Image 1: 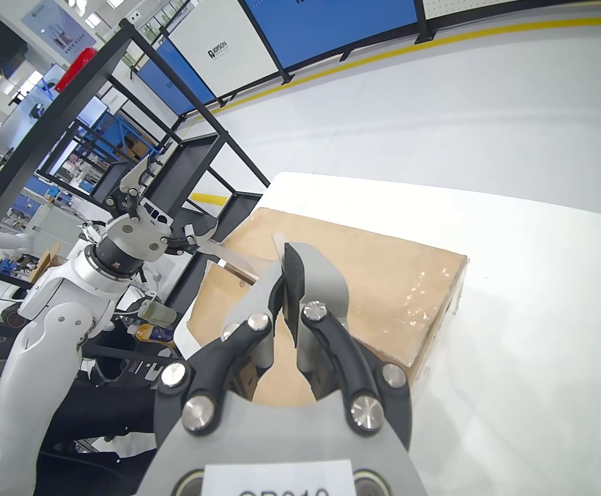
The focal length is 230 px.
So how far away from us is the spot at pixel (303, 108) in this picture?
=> 6.7 feet.
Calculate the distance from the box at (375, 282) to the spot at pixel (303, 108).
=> 7.3 feet.
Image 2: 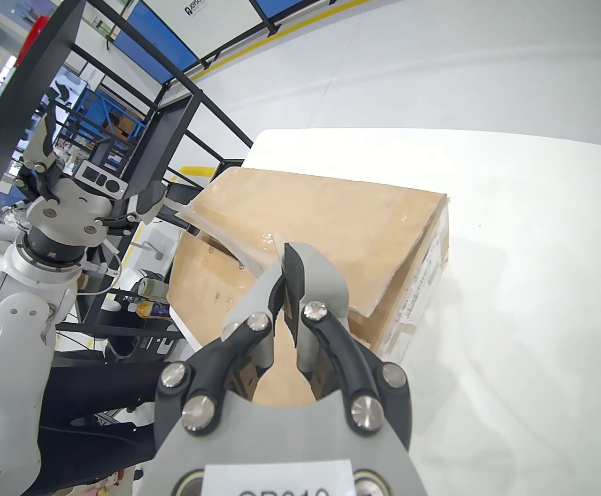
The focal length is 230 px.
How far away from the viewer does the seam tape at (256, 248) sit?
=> 0.8 feet.
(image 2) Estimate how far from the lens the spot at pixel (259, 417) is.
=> 0.2 feet.
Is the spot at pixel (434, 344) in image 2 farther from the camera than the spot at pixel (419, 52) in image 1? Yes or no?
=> No.
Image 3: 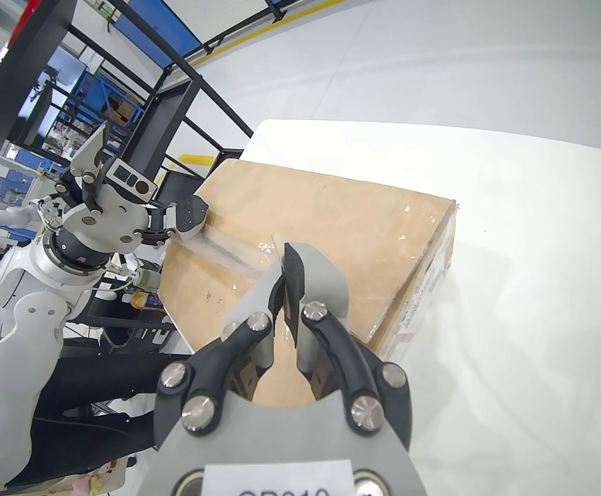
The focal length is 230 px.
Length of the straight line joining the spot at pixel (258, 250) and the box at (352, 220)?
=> 0.3 feet.
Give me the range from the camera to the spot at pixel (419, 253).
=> 0.5 feet.
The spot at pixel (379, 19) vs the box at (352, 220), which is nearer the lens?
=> The box at (352, 220).
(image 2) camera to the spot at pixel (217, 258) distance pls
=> 1.0 feet.
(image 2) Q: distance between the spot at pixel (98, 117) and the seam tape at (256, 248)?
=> 10.7 feet.
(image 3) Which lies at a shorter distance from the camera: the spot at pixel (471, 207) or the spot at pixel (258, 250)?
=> The spot at pixel (258, 250).
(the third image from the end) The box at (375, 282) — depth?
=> 0.8 feet.
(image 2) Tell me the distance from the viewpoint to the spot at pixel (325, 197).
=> 0.8 feet.
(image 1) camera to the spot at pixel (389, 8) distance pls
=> 5.0 feet.
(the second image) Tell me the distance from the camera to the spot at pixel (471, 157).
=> 1.0 feet.
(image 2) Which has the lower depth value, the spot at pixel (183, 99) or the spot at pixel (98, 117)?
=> The spot at pixel (183, 99).
